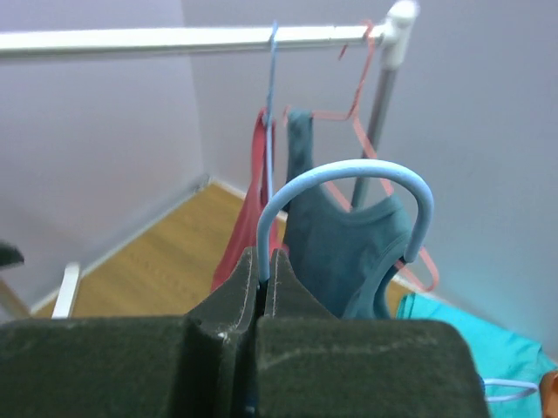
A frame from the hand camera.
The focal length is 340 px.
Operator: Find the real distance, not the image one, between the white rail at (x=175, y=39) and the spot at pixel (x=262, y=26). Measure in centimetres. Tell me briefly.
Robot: 39.6 cm
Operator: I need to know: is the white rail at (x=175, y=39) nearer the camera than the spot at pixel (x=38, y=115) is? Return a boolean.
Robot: True
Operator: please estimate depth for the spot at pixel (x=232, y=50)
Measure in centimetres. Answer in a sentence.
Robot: Its depth is about 34.1 cm.
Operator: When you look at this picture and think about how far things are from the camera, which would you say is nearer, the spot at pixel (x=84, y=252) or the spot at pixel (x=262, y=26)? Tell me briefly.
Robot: Looks like the spot at pixel (x=262, y=26).
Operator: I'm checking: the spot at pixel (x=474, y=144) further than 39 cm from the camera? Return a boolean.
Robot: True
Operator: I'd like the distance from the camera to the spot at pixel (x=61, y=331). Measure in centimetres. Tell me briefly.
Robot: 3.4 cm from the camera.
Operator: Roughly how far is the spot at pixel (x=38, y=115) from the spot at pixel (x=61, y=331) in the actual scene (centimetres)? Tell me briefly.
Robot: Around 70.2 cm.
